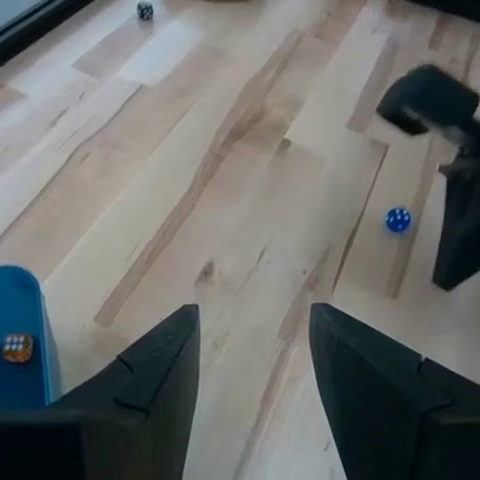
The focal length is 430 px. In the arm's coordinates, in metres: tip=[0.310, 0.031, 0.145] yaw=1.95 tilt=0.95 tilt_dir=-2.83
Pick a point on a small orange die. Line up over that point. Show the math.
Small orange die: pixel (18, 351)
Where the gripper would land: (213, 439)
Error right in the picture ≈ -0.115 m
Error up in the picture ≈ 0.044 m
Picture right, in the arm's axes = (cos(yaw), sin(yaw)) = (cos(1.95), sin(1.95)) = (-0.370, 0.929)
Picture up, in the arm's axes = (-sin(yaw), cos(yaw)) = (-0.929, -0.370)
Move = error right × picture right + error up × picture up = -0.115 × (-0.370, 0.929) + 0.044 × (-0.929, -0.370) = (0.002, -0.123) m
Target = tip + move = (0.310, 0.031) + (0.002, -0.123) = (0.312, -0.092) m
Length of the move = √(0.002² + (-0.123)²) = 0.123 m
Lined up already (within 0.02 m)? 0.123 ≥ 0.02, so no
